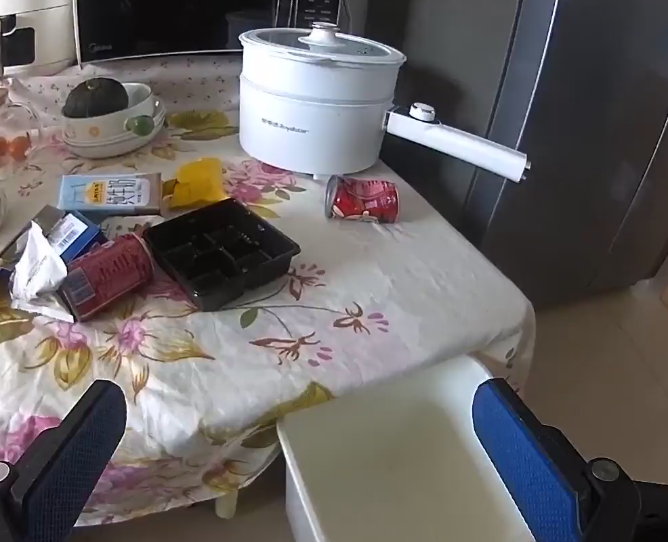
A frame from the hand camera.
Query: camera to the point at (x=466, y=327) longer than camera to the point at (x=540, y=491)? Write 1 for yes and 0 for no.
Result: 1
Query: Given the point at (x=454, y=118) and the point at (x=361, y=26), return the one closer to the camera. Answer in a sentence.
Result: In this photo, of the point at (x=454, y=118) and the point at (x=361, y=26), the one closer to the camera is the point at (x=454, y=118).
Query: If you measured from the camera, would the point at (x=101, y=365) or the point at (x=200, y=141) be closer? Answer in a sentence.
Result: Of the point at (x=101, y=365) and the point at (x=200, y=141), the shallower in depth is the point at (x=101, y=365).
Query: Camera-to-point at (x=461, y=419) range in m? A rough figure will do. Answer in a sentence.
Result: As far as I can tell, the point at (x=461, y=419) is 0.44 meters from the camera.
Query: how far is the point at (x=200, y=141) from the point at (x=461, y=419) in real life
In m, please. A rough figure will do. Answer in a sentence.
Result: The point at (x=461, y=419) and the point at (x=200, y=141) are 0.54 meters apart.
